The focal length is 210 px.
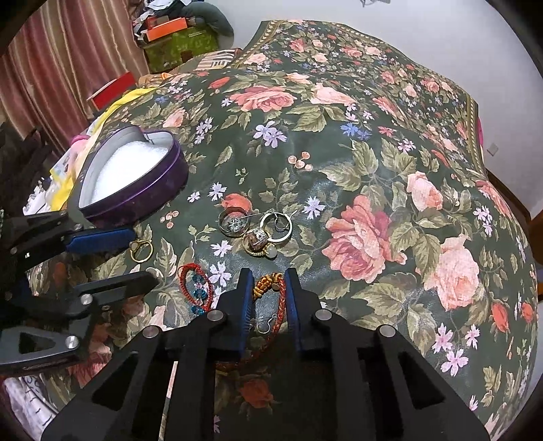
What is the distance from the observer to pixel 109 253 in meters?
0.134

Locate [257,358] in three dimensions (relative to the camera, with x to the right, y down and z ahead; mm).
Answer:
(-4, 72, 96)

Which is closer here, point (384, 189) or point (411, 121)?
point (384, 189)

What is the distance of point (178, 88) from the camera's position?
24.6 centimetres

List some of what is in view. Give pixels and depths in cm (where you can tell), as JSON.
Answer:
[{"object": "orange-red braided bracelet", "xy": [268, 283]}, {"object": "small silver hook earring", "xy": [269, 328], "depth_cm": 10.7}, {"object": "gold ring", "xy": [141, 249]}]

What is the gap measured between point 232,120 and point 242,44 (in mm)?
1673

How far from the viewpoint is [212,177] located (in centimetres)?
16.4

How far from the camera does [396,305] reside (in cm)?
8.9

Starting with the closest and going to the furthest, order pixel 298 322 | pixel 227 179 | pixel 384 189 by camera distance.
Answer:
pixel 298 322
pixel 384 189
pixel 227 179

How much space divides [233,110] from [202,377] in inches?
7.71

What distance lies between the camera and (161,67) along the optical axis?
1143 millimetres

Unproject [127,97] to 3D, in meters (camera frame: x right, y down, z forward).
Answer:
(-0.330, -0.304, 0.353)

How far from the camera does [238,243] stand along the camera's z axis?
0.136m

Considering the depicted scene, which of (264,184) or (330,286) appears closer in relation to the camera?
(330,286)

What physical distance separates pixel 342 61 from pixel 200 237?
573 millimetres

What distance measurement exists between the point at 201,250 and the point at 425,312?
141 millimetres

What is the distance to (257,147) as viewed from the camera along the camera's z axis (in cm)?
15.6

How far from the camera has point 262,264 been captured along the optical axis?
129 mm
